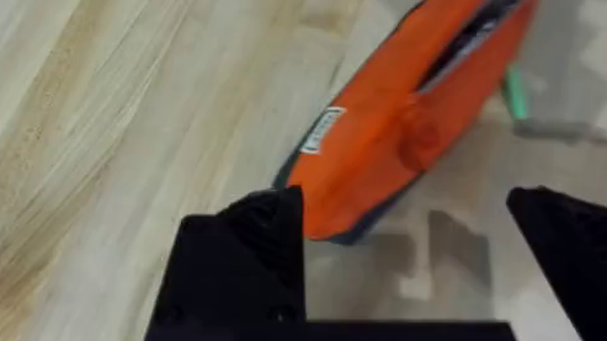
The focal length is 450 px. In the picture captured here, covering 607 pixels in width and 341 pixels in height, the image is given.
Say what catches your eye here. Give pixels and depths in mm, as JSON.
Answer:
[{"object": "bag", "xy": [400, 129], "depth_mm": 253}]

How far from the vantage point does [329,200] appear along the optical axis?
26.5cm

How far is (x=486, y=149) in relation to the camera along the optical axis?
1.136 ft

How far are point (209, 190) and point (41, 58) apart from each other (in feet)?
0.60

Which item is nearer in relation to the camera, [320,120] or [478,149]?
[320,120]

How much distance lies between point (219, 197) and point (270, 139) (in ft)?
0.19

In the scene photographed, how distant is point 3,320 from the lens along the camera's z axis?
0.32 m

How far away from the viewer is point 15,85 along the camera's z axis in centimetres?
36.5

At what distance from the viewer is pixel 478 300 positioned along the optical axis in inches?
12.60

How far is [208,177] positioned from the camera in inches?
13.56

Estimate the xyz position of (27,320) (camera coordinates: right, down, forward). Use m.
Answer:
(-0.197, 0.107, 0.322)

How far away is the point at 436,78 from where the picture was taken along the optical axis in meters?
0.26

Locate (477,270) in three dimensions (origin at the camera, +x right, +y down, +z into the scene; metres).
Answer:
(0.126, 0.072, 0.325)

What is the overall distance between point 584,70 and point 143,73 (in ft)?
1.18

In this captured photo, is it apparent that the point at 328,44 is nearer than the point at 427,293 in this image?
No

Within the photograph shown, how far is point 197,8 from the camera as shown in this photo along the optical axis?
1.247 ft

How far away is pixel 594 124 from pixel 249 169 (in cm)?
27.2

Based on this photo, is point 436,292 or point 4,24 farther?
point 4,24
